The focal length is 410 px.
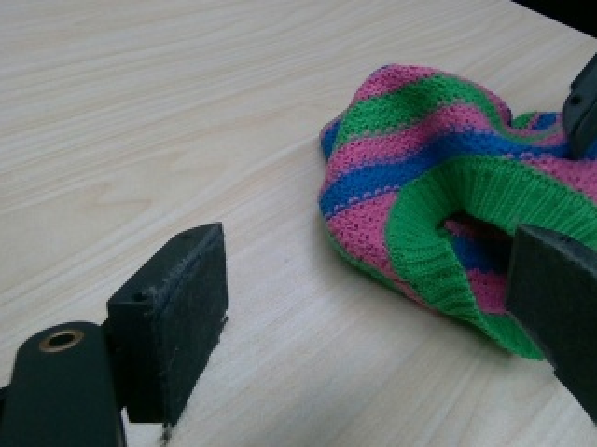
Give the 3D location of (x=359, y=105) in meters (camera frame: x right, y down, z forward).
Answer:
(0.028, -0.054, 0.182)

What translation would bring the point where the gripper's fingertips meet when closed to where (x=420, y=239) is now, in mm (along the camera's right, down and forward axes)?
(30, -1, 45)

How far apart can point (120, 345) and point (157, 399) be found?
0.011 metres

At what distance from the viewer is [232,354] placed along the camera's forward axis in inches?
6.02

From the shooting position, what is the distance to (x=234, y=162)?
0.219 m

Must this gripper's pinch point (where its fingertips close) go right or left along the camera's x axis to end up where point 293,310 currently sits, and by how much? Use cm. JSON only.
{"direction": "left", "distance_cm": 2.1}

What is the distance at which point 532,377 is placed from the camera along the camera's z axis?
0.153m

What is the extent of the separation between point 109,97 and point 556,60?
0.358 m

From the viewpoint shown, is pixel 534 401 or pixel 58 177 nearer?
pixel 534 401

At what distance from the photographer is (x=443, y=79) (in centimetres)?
16.1

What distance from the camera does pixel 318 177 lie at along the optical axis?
21.7cm

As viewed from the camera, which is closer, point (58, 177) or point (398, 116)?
point (398, 116)

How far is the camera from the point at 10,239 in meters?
0.179

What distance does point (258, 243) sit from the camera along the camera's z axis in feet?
0.613

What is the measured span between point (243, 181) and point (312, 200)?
0.037 metres

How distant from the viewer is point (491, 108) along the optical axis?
0.529 feet

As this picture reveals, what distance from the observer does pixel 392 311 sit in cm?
16.8

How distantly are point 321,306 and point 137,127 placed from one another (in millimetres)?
146

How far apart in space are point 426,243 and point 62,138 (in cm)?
19.2

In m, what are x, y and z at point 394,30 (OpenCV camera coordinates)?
(0.083, -0.167, 0.343)

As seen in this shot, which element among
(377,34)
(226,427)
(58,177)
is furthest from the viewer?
(377,34)

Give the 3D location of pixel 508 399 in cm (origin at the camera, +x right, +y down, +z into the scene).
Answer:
(8.0, 6.7, 14.7)

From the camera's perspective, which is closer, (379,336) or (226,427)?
(226,427)

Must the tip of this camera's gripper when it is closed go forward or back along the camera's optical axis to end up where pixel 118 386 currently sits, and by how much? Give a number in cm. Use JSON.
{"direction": "back", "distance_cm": 4.1}

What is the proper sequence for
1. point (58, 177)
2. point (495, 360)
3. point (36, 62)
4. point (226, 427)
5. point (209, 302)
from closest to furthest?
point (209, 302)
point (226, 427)
point (495, 360)
point (58, 177)
point (36, 62)

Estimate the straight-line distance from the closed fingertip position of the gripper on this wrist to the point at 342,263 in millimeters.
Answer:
72

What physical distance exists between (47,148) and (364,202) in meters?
0.164
